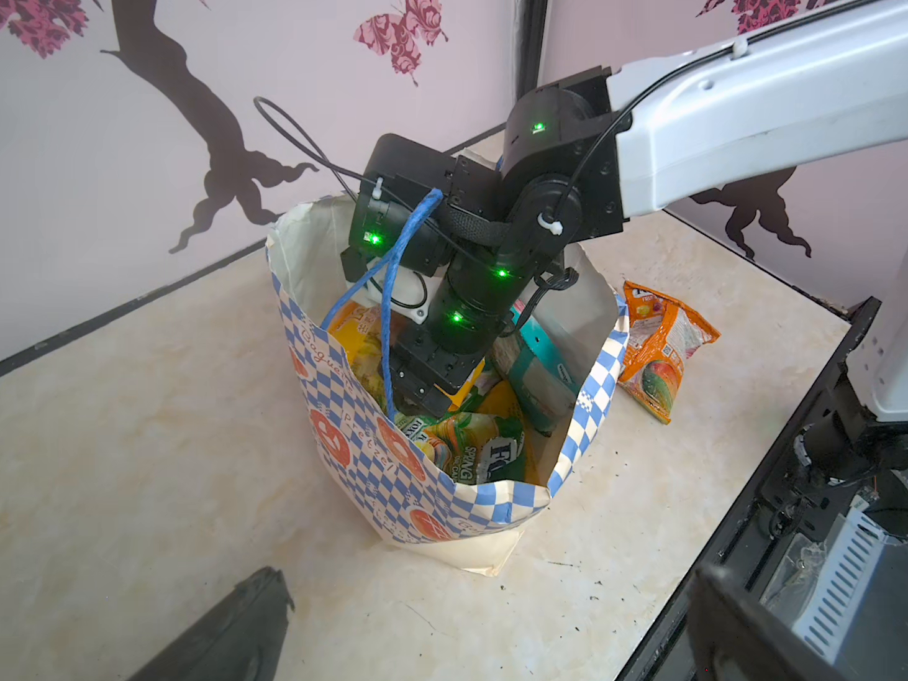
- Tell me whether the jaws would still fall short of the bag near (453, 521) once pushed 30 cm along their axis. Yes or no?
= No
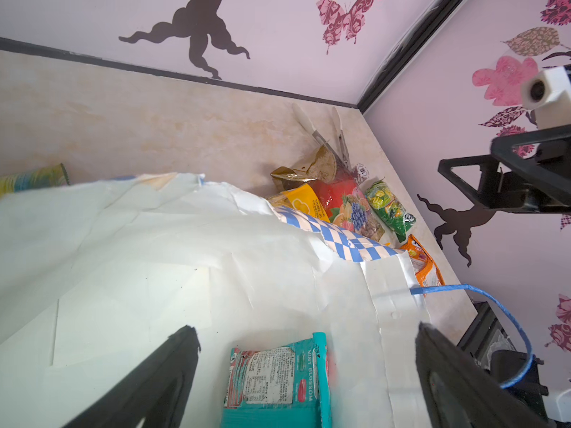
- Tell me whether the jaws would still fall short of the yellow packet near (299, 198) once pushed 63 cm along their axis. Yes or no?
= No
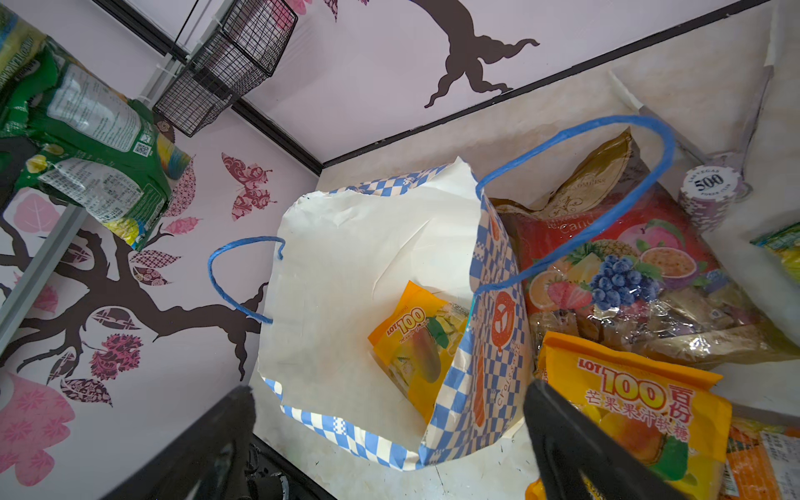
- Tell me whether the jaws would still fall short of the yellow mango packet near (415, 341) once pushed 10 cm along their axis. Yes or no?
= Yes
